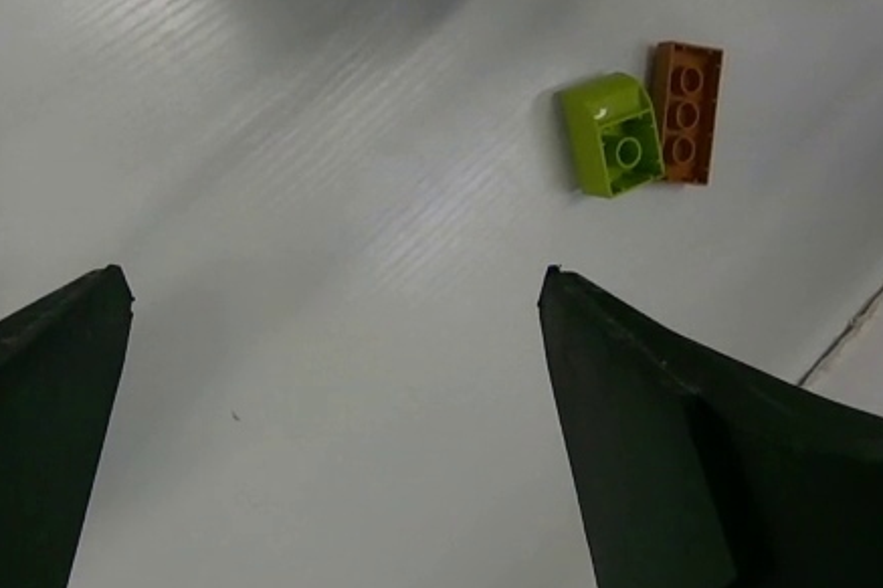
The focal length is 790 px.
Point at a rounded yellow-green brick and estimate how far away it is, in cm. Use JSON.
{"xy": [613, 132], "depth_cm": 34.3}
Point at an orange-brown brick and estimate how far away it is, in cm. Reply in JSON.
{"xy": [688, 112], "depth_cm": 36.6}
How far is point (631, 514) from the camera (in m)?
0.103
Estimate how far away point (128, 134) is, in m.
0.276
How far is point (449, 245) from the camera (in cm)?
33.1
